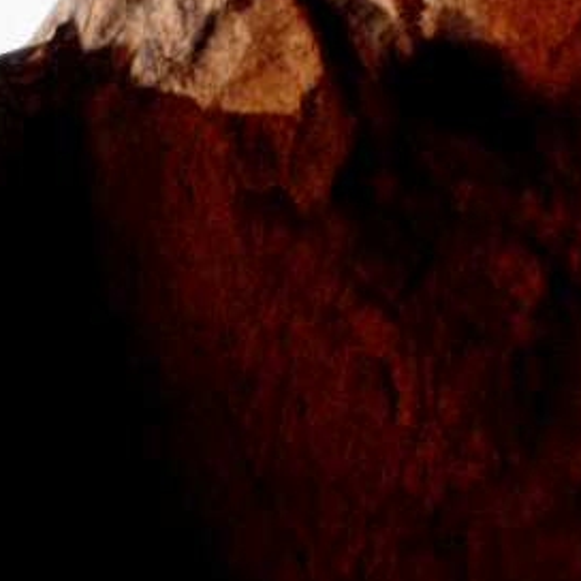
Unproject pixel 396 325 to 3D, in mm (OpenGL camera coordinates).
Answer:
(589, -208, -3713)

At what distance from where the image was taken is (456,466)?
335 cm

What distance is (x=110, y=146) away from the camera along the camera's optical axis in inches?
206

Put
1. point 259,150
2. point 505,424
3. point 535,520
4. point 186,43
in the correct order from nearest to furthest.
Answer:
point 535,520 → point 505,424 → point 259,150 → point 186,43

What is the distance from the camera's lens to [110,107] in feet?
17.6

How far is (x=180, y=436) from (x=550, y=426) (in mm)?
2132

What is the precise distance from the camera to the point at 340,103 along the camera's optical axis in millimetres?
4126

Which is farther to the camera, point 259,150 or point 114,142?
point 114,142

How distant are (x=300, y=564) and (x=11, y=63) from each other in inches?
217

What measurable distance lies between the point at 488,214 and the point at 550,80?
0.75 meters

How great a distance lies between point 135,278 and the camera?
4684mm

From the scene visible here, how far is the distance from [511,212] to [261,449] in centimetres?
189

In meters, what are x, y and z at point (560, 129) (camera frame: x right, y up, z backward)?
(1.48, 0.85, -3.80)

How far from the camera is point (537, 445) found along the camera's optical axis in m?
3.28

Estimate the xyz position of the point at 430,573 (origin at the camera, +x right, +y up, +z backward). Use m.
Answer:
(0.72, -1.44, -3.23)

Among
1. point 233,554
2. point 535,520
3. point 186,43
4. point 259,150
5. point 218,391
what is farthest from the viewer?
point 186,43

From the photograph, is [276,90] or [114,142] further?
[114,142]

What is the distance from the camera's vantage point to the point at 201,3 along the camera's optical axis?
5.06 meters

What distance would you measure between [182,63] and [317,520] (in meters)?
3.10

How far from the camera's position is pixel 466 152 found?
3898 millimetres

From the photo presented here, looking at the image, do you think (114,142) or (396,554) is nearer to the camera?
(396,554)

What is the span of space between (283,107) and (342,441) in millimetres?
1986

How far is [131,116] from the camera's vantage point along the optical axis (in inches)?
205
